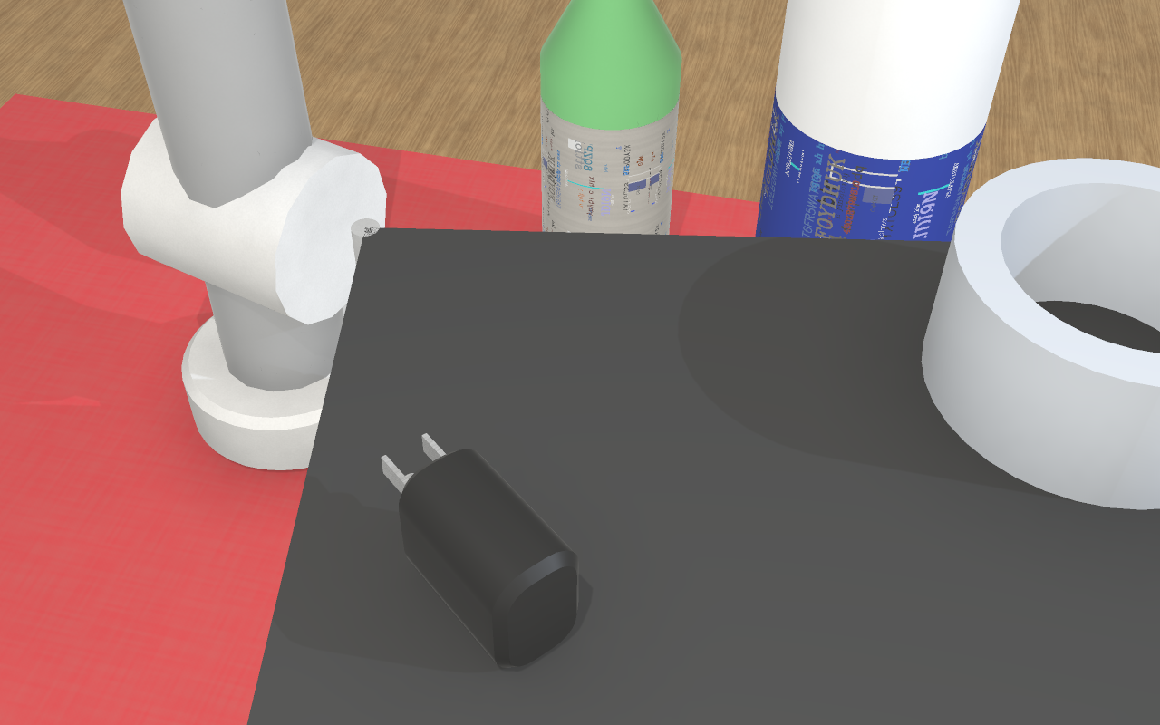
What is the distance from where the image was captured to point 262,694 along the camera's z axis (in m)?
0.31

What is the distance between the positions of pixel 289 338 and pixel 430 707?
27.5 cm

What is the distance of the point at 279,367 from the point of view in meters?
0.56

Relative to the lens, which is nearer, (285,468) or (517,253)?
(517,253)

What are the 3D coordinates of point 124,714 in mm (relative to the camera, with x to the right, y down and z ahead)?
(-178, 138, 493)

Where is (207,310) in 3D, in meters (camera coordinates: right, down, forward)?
(-0.195, -0.027, 0.663)

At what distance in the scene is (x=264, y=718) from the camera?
0.31m

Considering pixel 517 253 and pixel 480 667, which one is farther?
pixel 517 253

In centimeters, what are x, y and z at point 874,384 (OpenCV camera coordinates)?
(9.1, 0.7, 39.1)

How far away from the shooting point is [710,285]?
424 mm

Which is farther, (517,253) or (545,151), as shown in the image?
(545,151)

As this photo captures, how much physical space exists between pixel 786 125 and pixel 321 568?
0.28m

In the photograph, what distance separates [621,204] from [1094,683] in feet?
1.16

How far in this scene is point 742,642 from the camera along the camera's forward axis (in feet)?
1.06

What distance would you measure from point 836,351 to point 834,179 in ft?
0.44

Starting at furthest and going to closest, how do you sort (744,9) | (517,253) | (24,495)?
(744,9), (24,495), (517,253)

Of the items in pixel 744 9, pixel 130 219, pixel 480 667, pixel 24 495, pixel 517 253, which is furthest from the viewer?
pixel 744 9

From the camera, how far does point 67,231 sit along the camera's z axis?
2.325 feet

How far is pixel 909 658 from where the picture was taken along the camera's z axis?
12.62 inches

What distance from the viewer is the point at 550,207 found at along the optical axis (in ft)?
2.08

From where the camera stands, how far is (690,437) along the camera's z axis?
14.74 inches

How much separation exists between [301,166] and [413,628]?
235 mm

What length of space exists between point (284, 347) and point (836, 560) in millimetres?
297
